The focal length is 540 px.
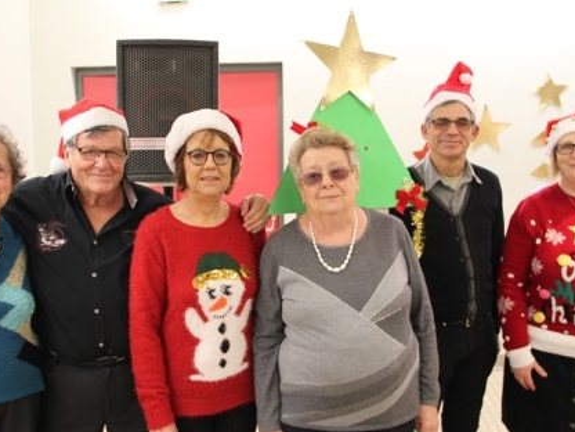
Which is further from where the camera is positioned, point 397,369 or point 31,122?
point 31,122

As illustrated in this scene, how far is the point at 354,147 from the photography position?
1.42 metres

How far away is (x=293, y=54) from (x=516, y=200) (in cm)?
181

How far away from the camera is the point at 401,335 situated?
4.50 ft

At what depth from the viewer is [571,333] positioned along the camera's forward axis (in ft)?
5.72

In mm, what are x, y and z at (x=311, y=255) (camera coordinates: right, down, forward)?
(60, 100, 1358)

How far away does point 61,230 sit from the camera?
1.47m

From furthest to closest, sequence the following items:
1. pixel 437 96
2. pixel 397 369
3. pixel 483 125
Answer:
pixel 483 125 → pixel 437 96 → pixel 397 369

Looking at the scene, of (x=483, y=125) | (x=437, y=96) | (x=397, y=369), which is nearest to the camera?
(x=397, y=369)

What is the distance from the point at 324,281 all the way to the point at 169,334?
42 cm

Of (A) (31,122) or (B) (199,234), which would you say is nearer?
(B) (199,234)

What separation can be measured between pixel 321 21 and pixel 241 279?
2.66 metres

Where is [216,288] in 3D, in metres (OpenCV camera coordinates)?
(-0.18, 0.18, 1.36)

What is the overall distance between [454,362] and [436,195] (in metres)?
0.55

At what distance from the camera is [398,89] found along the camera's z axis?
3.66 m

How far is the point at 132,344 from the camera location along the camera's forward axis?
135 cm

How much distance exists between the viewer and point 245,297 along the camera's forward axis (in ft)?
4.57

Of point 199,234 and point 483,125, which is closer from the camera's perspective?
point 199,234

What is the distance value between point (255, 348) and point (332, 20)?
9.07 feet

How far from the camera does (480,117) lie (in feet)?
12.1

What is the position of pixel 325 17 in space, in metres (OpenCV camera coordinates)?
(0.25, -1.31, 3.59)

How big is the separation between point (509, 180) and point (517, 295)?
7.00 ft

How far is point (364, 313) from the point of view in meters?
1.31
